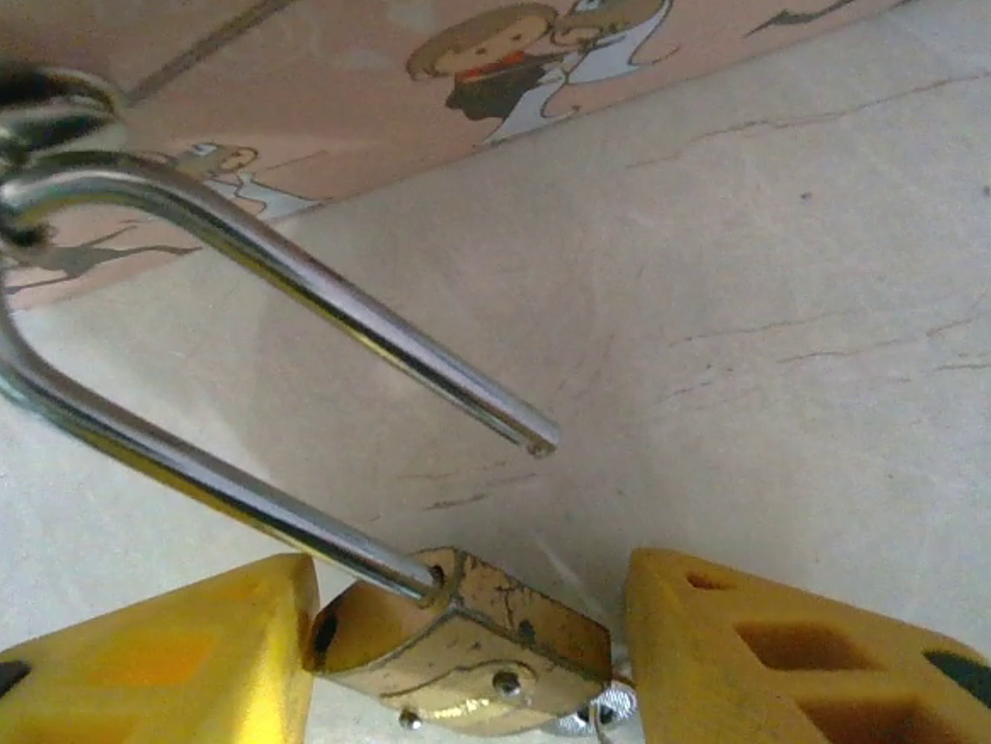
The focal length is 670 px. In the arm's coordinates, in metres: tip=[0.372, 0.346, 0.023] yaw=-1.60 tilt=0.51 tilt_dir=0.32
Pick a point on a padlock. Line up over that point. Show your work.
Padlock: pixel (440, 634)
Where the gripper would land: (471, 589)
Gap right in the image ≈ 0.000 m
Gap up in the image ≈ 0.001 m
Image right, in the arm's axes = (cos(yaw), sin(yaw)) = (cos(-1.60), sin(-1.60)) = (-0.029, -1.000)
Image up, in the arm's axes = (-sin(yaw), cos(yaw)) = (1.000, -0.029)
Move = gap right * image right + gap up * image up = 0.000 * (-0.029, -1.000) + 0.001 * (1.000, -0.029) = (0.001, 0.000) m
Goal = tip + move = (0.372, 0.346) + (0.001, 0.000) = (0.373, 0.346) m
Distance to move = sqrt(0.001^2 + 0.000^2) = 0.001 m
Already lined up (within 0.02 m)? 0.001 < 0.02, so yes
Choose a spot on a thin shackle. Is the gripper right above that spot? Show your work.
Thin shackle: pixel (80, 177)
Where the gripper would land: (471, 589)
Gap right in the image ≈ -0.020 m
Gap up in the image ≈ 0.046 m
Image right, in the arm's axes = (cos(yaw), sin(yaw)) = (cos(-1.60), sin(-1.60)) = (-0.029, -1.000)
Image up, in the arm's axes = (-sin(yaw), cos(yaw)) = (1.000, -0.029)
Move = gap right * image right + gap up * image up = -0.020 * (-0.029, -1.000) + 0.046 * (1.000, -0.029) = (0.047, 0.019) m
Goal = tip + move = (0.372, 0.346) + (0.047, 0.019) = (0.419, 0.365) m
Distance to move = sqrt(0.047^2 + 0.019^2) = 0.051 m
Lined up (within 0.02 m)? 0.051 >= 0.02, so no
